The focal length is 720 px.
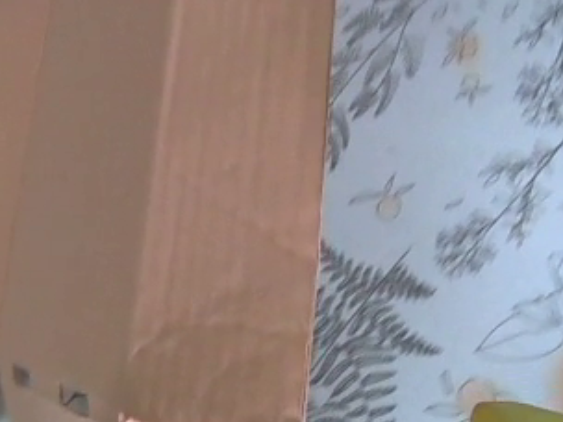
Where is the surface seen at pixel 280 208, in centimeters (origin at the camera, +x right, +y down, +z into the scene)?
(-0.1, -0.1, 14.2)

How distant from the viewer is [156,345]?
138mm

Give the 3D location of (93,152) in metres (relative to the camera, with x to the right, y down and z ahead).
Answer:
(-0.050, -0.015, 0.185)

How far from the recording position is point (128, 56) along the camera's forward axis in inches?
6.67

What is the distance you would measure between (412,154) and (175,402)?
153mm

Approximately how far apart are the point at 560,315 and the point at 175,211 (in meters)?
0.145

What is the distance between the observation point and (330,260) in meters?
0.262

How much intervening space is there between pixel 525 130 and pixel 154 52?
14.8 cm

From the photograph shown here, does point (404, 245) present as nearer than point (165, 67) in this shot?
No

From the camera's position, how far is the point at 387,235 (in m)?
0.258

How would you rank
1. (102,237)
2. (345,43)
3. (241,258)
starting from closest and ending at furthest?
1. (241,258)
2. (102,237)
3. (345,43)

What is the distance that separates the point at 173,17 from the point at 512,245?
0.481ft

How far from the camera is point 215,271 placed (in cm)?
14.0

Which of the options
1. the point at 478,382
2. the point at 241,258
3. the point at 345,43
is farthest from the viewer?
the point at 345,43

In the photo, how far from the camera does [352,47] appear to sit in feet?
0.920

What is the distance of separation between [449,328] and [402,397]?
0.088ft

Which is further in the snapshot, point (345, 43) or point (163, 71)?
point (345, 43)

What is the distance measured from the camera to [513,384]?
0.235 meters

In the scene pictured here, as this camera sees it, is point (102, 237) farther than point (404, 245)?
No

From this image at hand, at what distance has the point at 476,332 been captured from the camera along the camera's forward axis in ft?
0.794

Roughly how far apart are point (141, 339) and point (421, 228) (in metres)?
0.140

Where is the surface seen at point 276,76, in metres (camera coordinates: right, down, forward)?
(-0.001, -0.027, 0.145)

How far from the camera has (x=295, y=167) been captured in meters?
0.143
